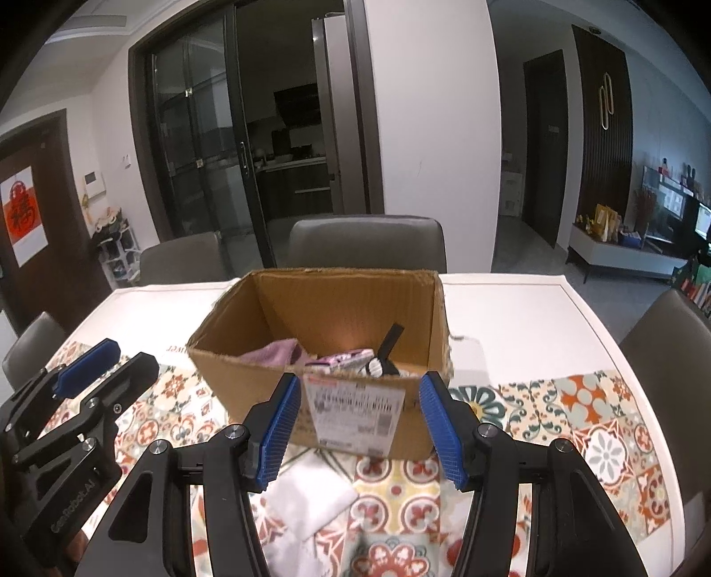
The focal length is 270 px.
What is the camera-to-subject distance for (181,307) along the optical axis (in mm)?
567

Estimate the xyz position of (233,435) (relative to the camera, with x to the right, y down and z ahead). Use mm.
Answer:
(-40, 41, 73)

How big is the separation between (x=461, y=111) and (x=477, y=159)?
0.246m

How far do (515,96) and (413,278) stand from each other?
357.1 cm

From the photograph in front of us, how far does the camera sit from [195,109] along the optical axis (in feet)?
3.603

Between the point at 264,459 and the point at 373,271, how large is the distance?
24.6cm

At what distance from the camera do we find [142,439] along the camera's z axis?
0.277 metres

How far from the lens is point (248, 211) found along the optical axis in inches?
59.46

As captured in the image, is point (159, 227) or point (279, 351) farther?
point (159, 227)

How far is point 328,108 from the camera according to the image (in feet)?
3.976

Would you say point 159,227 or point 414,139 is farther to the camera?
point 159,227

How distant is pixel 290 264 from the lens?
2.119 feet

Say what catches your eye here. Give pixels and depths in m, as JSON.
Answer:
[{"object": "small purple-printed pack", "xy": [342, 358], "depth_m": 0.316}, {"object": "pink cloth", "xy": [273, 353], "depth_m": 0.316}, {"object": "white cloth", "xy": [311, 493], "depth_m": 0.231}, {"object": "open cardboard box", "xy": [342, 311], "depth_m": 0.329}]

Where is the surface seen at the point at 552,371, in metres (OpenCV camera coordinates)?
(0.284, 0.097, 0.322)

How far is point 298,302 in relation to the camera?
33.5cm

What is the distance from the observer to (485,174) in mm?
1106

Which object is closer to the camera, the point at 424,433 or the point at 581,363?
the point at 424,433

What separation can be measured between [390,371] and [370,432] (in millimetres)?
58
